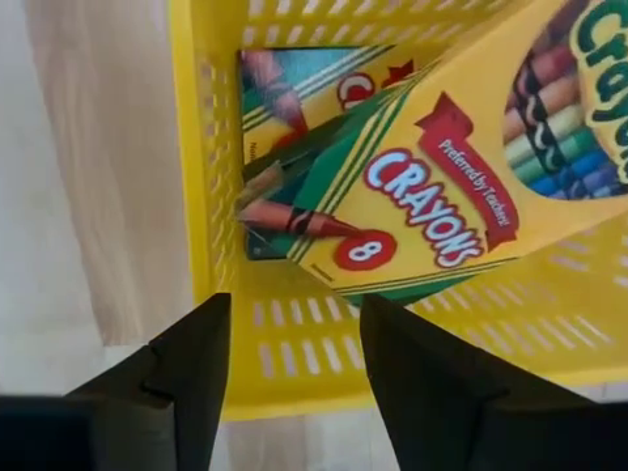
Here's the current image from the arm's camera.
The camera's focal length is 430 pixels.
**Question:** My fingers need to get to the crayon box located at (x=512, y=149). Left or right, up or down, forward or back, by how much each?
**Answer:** Should be 51 mm right, 40 mm up and 6 mm forward.

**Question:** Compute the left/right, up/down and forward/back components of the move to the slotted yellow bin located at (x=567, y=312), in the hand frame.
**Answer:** 101 mm right, 22 mm down and 36 mm forward.

